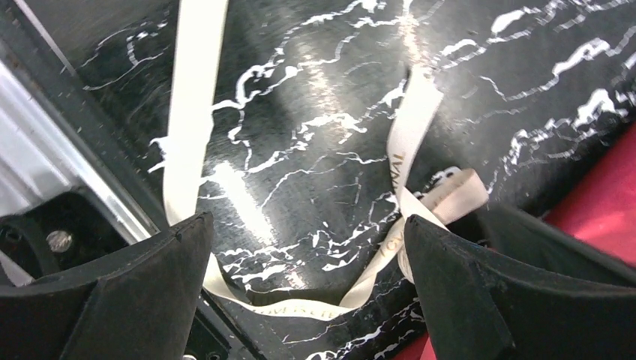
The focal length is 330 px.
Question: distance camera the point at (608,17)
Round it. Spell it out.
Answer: Twenty-six centimetres

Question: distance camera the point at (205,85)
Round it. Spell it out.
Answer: Twenty-one centimetres

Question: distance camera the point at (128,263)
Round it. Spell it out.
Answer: Nine centimetres

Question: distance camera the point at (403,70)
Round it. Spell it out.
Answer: Twenty-four centimetres

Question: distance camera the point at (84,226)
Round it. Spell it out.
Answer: Twenty-three centimetres

